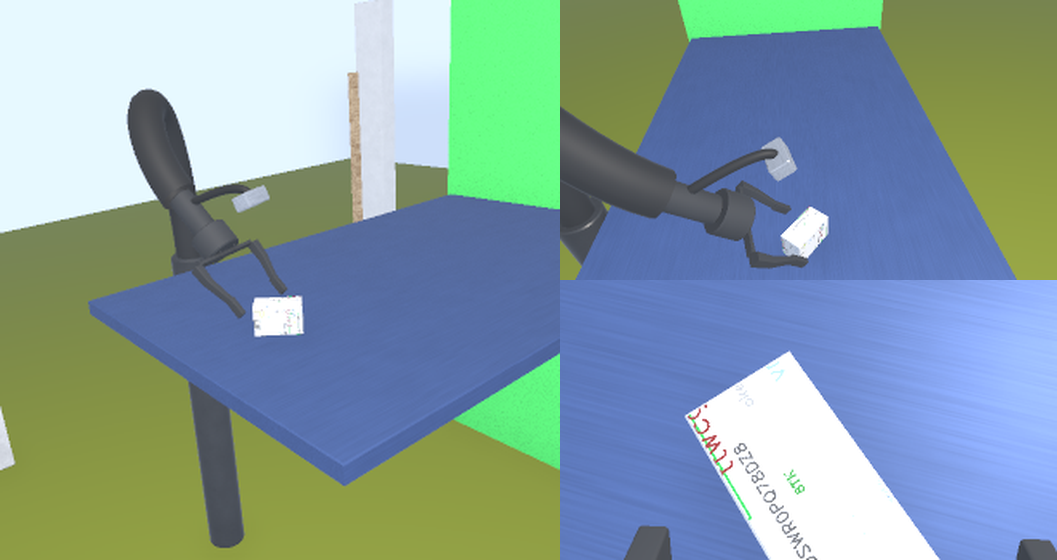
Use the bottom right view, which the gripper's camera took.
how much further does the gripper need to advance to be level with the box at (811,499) 0.8 cm.
